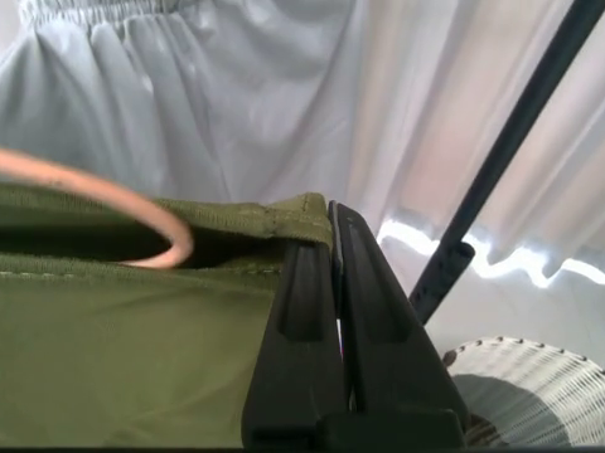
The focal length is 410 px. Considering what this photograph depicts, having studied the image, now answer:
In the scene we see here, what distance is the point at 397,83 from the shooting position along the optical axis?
3.373ft

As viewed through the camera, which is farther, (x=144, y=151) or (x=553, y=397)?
(x=553, y=397)

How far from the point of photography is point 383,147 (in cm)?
117.0

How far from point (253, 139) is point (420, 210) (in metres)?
1.04

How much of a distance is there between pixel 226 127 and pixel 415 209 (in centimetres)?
107.3

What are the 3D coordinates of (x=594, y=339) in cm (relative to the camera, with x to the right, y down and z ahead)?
(97.5, 37.7, 136.9)

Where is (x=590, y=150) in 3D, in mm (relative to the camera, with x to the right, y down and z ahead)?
(769, -203, 1095)

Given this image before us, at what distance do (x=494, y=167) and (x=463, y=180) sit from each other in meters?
0.90

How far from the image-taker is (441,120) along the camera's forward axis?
1103mm

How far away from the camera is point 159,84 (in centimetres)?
32.0

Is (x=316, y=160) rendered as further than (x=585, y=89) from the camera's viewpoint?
No

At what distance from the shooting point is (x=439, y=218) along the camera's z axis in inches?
54.26

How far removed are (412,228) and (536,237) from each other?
0.41 meters

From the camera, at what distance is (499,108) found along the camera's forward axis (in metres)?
1.04

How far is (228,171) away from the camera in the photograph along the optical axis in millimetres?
458

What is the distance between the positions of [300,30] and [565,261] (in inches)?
57.15

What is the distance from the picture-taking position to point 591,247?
138.0 cm

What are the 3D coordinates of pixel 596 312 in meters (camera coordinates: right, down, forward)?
(1.027, 0.302, 1.432)

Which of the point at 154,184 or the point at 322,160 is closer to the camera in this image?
the point at 154,184

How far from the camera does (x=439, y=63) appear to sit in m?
0.98

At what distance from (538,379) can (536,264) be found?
87.3cm

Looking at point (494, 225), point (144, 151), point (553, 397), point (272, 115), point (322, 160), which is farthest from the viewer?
point (494, 225)

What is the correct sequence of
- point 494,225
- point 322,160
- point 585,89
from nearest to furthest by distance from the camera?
point 322,160
point 585,89
point 494,225
